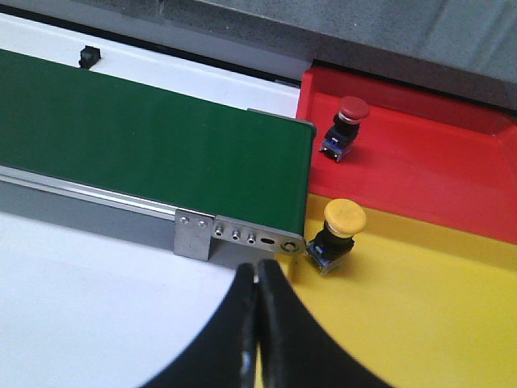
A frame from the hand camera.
### Jaw opening for the red button at pixel 354,108, in centimeters? A rough figure will do. Say it as you would aloud.
three centimetres

### Camera-to-red tray at pixel 433,157 range, in centimeters? A rough figure will do. Say it as you would aloud.
fifty-four centimetres

### Say the depth of the red button at pixel 354,108. I need it in centimeters. A rough figure will do. Say it as you would aloud.
forty-six centimetres

### Estimate the camera's range to the yellow button at pixel 345,217. I need it in centimeters. A rough figure will do. Say it as you would aloud.
thirty-five centimetres

